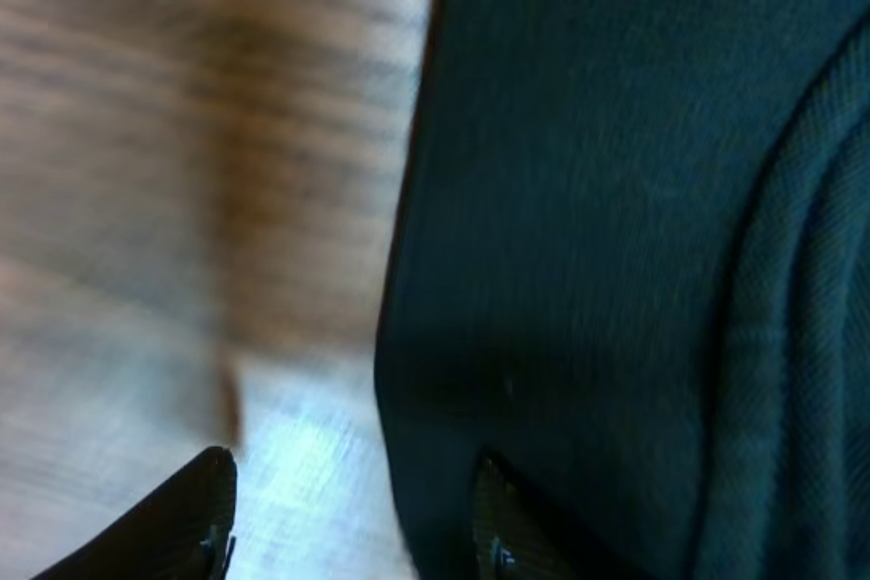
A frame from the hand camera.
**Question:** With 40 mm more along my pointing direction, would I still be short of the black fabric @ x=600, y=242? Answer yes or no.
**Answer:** no

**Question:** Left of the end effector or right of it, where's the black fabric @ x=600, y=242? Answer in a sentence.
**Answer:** To grasp the black fabric @ x=600, y=242, the jaws have to slide right.

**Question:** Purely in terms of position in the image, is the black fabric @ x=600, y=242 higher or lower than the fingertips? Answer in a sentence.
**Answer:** In the image, the black fabric @ x=600, y=242 appears higher than the fingertips.

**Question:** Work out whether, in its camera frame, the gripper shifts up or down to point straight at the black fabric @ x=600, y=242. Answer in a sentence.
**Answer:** To point straight at the black fabric @ x=600, y=242, the robot's hand shifts in its camera picture up.

